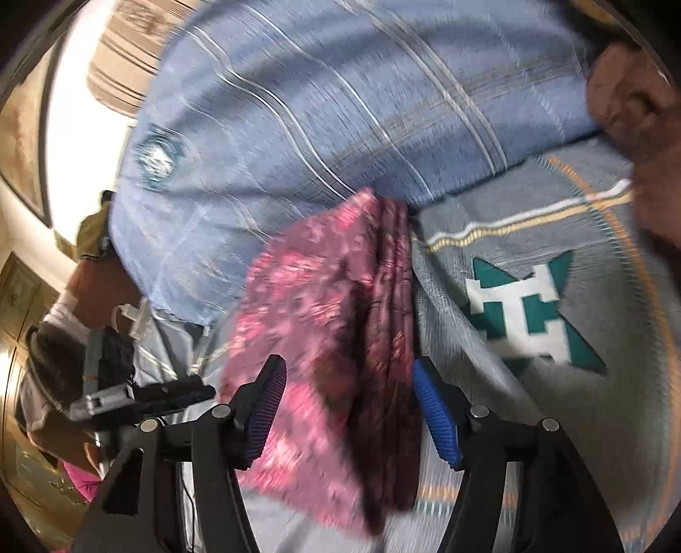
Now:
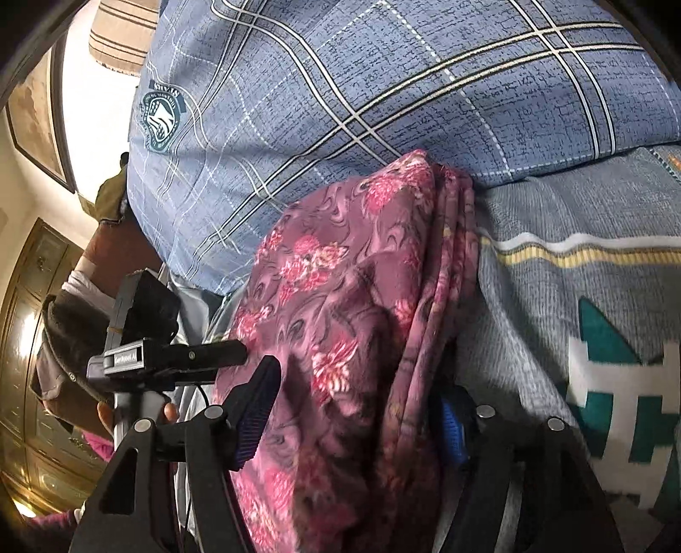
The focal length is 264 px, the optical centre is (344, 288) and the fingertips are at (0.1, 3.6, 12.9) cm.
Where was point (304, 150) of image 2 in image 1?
[289, 193]
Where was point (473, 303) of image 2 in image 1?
[408, 279]
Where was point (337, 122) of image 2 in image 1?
[314, 172]
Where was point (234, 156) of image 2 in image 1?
[227, 196]
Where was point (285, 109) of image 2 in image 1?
[274, 161]
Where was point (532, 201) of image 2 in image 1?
[445, 211]
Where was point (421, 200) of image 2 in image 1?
[372, 220]
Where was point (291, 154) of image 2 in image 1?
[277, 195]
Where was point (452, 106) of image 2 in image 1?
[389, 157]
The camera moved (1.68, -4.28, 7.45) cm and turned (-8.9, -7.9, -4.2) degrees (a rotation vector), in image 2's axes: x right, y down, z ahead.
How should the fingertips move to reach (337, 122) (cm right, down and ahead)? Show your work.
In image 1: (314, 172)
Lens distortion: too large to triangulate
Estimated depth ≈ 16.7 cm
Right of the camera ≈ -0.5 cm
Down from the camera ≈ -12.3 cm
From the fingertips = (right, down, depth) - fingertips = (-0.5, -12.3, 16.7) - (0.1, 3.6, 12.9) = (-0.6, -15.9, 3.8) cm
Between the fingers? no
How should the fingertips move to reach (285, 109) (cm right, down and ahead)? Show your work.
In image 1: (274, 161)
Lens distortion: noticeable, but triangulation still works here
Without the rotation = (274, 161) rotated by (8.9, 7.9, 4.2) degrees = (319, 106)
Shift in x = 319 - 285 = 34 px
Pixels from centre = 319 - 344 = -25 px
Depth = (focal length × move right - pixels from centre × move ahead) / shift = (264 × 1.68 - (-25) × 7.45) / 34 = (443.52 - (-186.25)) / 34 = 629.77 / 34 = 18.5 cm
Right of the camera ≈ -5.1 cm
Down from the camera ≈ -15.5 cm
From the fingertips = (right, down, depth) - fingertips = (-5.1, -15.5, 18.5) - (0.1, 3.6, 12.9) = (-5.2, -19.1, 5.6) cm
Between the fingers? no
